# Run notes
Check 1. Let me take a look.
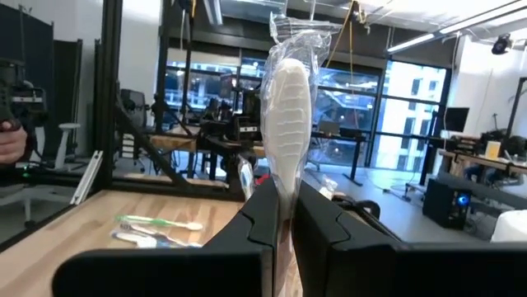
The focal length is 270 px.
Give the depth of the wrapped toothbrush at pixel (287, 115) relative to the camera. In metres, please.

approx. 0.10 m

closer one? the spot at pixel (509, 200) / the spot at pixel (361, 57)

the spot at pixel (509, 200)

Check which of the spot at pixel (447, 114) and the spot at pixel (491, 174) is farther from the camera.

the spot at pixel (447, 114)

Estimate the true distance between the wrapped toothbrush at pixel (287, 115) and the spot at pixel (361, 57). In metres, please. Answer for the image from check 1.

approx. 4.86 m

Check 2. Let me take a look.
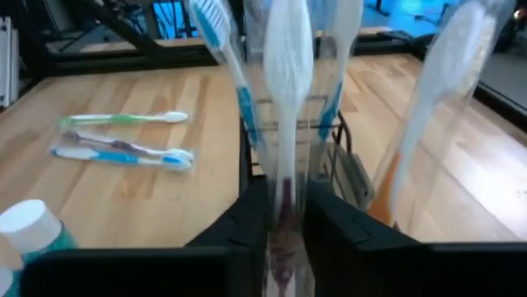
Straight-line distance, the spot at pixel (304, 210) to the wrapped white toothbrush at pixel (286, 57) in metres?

approx. 0.05 m

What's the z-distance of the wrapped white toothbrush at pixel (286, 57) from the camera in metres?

approx. 0.09 m

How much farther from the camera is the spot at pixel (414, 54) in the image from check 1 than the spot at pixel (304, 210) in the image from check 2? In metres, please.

4.35 m

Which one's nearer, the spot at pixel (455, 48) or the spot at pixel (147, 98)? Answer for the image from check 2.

the spot at pixel (455, 48)

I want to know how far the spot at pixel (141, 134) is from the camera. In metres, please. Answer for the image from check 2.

approx. 0.35 m

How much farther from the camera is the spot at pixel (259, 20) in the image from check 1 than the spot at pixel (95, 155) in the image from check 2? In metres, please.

3.87 m

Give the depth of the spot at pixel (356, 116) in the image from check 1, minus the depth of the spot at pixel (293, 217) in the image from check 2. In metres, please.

4.49 m

